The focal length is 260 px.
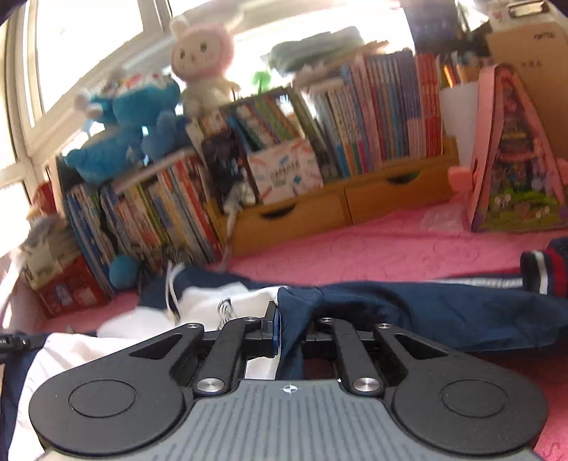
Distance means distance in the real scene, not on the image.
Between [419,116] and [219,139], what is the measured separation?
1.328 feet

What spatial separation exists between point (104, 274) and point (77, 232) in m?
0.126

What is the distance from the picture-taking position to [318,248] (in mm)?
465

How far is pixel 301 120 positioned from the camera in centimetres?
48.7

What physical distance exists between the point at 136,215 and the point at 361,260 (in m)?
0.488

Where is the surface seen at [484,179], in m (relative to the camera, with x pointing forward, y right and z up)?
(0.300, 0.278, 0.096)

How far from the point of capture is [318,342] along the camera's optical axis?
0.095 metres

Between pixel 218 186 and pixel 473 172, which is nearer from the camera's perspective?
pixel 473 172

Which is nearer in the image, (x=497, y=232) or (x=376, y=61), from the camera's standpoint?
(x=497, y=232)

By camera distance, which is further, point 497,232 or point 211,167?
point 211,167

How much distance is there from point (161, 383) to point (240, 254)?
0.474m

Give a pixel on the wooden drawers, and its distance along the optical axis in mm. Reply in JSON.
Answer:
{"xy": [337, 209], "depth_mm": 485}

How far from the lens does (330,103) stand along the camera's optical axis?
1.425ft

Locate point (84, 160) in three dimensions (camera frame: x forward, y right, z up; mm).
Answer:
(441, -458, 191)

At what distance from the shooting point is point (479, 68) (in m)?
0.324

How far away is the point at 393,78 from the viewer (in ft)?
1.367

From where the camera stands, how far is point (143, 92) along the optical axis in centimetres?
41.7

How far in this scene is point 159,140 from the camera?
1.572ft

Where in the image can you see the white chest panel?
(227, 301)
